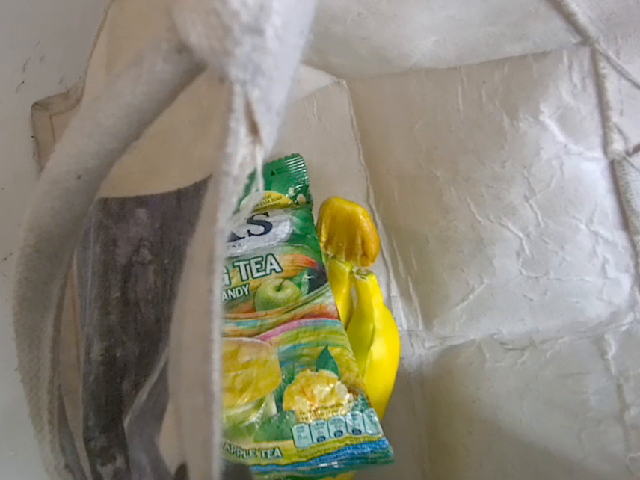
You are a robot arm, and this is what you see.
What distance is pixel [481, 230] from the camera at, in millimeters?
I'd say 300 millimeters.
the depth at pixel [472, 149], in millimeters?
Roughly 283 millimeters from the viewpoint.
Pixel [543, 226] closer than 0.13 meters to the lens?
no
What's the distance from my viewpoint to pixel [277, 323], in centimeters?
26.9 centimeters or so.
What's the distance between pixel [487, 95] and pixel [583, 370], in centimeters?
About 14.8 centimeters apart.
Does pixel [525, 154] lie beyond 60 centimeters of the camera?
no
